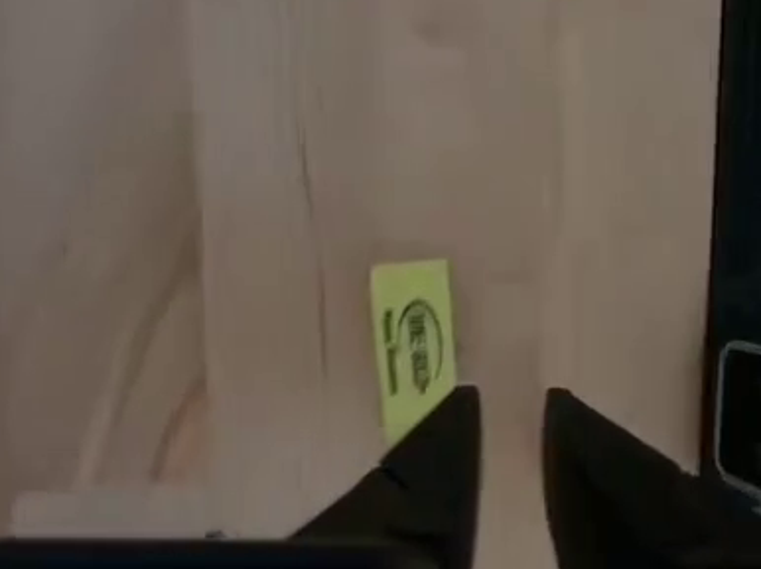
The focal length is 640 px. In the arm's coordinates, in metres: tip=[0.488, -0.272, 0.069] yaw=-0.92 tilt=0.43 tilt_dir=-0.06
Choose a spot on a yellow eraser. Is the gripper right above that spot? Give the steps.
Yellow eraser: pixel (411, 300)
Where the gripper would land: (425, 378)
Gap right in the image ≈ -0.004 m
Gap up in the image ≈ 0.022 m
Image right, in the arm's axes = (cos(yaw), sin(yaw)) = (cos(-0.92), sin(-0.92)) = (0.606, -0.796)
Image up, in the arm's axes = (-sin(yaw), cos(yaw)) = (0.796, 0.606)
Move = gap right * image right + gap up * image up = -0.004 * (0.606, -0.796) + 0.022 * (0.796, 0.606) = (0.015, 0.017) m
Target = tip + move = (0.488, -0.272) + (0.015, 0.017) = (0.503, -0.255) m
Distance to move = sqrt(0.015^2 + 0.017^2) = 0.023 m
Lined up (within 0.02 m)? 0.023 >= 0.02, so no
